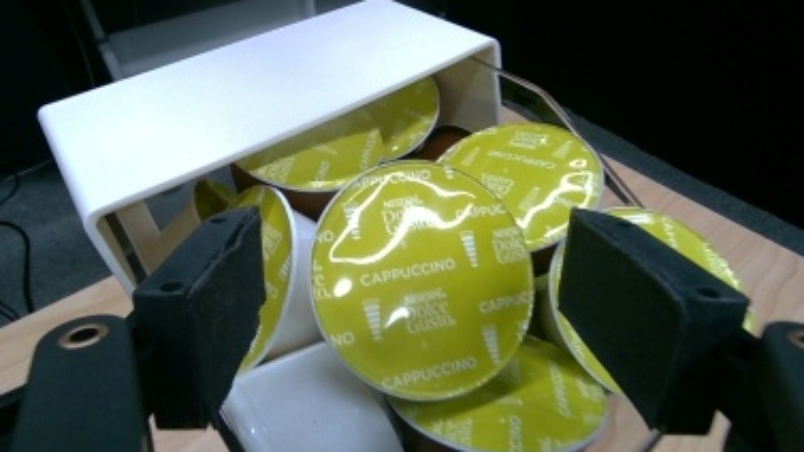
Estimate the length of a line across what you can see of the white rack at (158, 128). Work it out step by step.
True size ≈ 13.4 cm
Edge pixels: (74, 204), (477, 34)
Size in the image = √((477 - 74)² + (204 - 34)²) = 437 px
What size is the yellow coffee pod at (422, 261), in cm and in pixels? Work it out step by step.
True size ≈ 5.3 cm
Edge pixels: (422, 160), (422, 399)
Size in the image = 399 - 160 = 239 px
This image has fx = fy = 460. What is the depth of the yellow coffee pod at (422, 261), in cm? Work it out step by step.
Depth = focal length × true size / size in the image = 460 × 5.3 / 239 = 10.2 cm
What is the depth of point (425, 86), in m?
0.179
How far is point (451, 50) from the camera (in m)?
0.154
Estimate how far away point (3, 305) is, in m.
1.206
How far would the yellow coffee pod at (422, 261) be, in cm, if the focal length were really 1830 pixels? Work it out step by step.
Depth = focal length × true size / size in the image = 1830 × 5.3 / 239 = 40.6 cm
